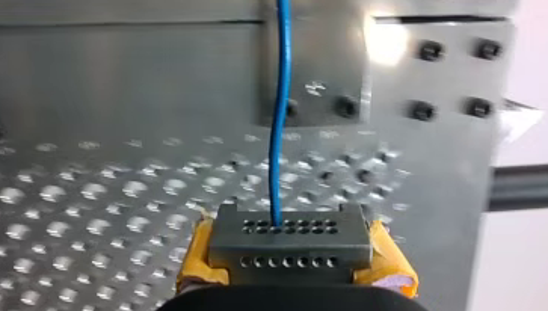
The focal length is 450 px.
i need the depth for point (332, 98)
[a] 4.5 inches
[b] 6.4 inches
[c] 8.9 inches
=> [c]
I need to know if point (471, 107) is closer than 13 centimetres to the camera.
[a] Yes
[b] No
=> [b]
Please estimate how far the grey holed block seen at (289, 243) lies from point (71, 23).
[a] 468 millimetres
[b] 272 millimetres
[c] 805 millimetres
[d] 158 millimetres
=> [d]
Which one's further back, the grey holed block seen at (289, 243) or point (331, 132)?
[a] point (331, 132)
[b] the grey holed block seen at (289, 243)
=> [a]
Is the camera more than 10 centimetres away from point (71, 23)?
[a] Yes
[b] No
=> [a]
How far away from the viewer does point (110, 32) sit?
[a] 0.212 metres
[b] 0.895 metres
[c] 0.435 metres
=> [a]
